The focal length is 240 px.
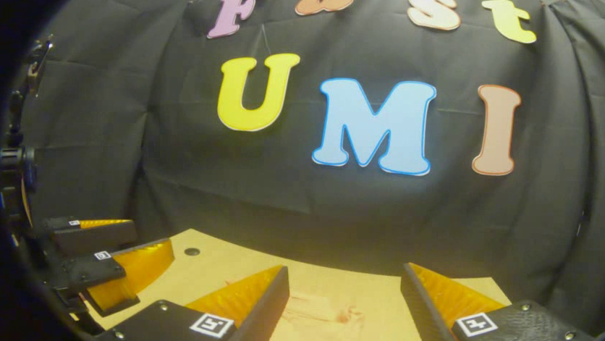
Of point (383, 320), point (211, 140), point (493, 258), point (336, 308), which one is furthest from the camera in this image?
point (211, 140)

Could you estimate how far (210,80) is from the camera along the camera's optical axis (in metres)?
0.80

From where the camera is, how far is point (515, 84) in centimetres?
43.0

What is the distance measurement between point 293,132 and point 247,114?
0.598ft

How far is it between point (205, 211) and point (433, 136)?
32.63 inches

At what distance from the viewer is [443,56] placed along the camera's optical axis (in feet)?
1.70

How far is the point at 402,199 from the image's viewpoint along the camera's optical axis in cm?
59.9

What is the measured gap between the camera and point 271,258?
671 mm

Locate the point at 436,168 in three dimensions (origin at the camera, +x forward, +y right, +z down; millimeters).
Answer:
(560, 366, -7)

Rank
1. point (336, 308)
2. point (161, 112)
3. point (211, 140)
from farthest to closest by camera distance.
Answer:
point (161, 112), point (211, 140), point (336, 308)

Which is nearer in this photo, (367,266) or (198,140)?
(367,266)

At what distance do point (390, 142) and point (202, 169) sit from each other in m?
0.66

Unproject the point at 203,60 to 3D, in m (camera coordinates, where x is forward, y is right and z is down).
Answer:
(0.825, -0.448, -0.520)

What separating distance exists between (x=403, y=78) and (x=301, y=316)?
748 mm

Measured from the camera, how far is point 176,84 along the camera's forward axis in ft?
2.85

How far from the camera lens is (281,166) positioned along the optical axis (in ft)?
2.35

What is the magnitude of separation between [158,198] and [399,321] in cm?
96.2

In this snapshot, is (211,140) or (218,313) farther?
(211,140)

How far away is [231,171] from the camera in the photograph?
77.9 cm

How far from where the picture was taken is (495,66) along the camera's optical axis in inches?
17.77

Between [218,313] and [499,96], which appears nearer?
[218,313]

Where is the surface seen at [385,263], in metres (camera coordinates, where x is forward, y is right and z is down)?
(0.618, 0.240, 0.322)

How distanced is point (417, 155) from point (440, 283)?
553 millimetres
